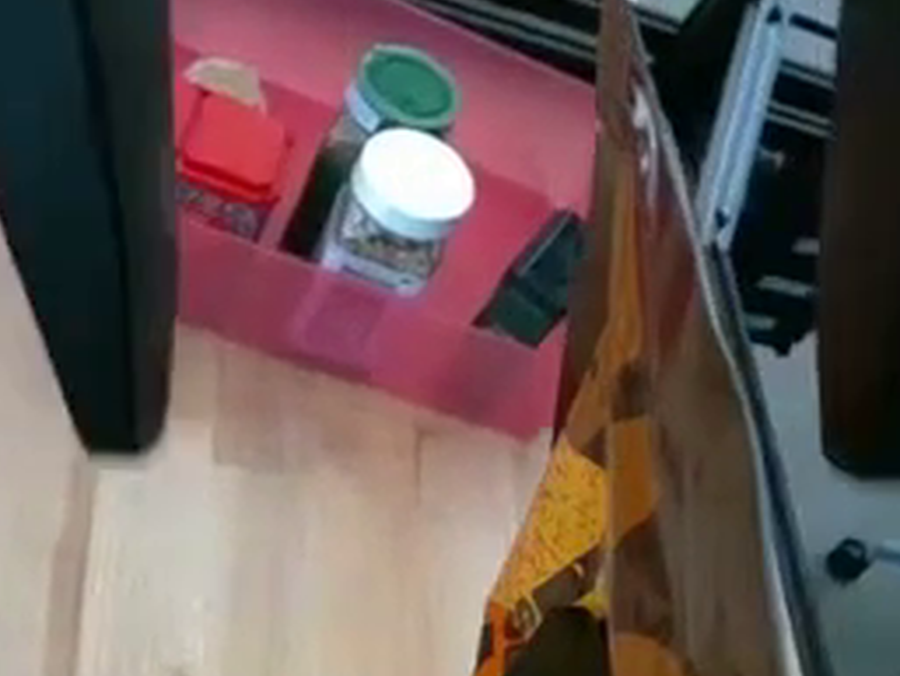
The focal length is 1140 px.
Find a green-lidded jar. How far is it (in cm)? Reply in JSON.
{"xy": [400, 92], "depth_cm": 45.1}
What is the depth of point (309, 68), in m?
0.57
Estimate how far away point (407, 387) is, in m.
0.50
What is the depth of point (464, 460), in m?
0.51
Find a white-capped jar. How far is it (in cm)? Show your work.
Position in the image: (400, 208)
Edges: (368, 279), (435, 136)
Apparent size = sqrt((435 - 368)^2 + (279 - 136)^2) = 158 px
Actual size: about 6.0 cm
Distance from the camera = focal length * actual size / apparent size = 1140 * 6.0 / 158 = 43.3 cm
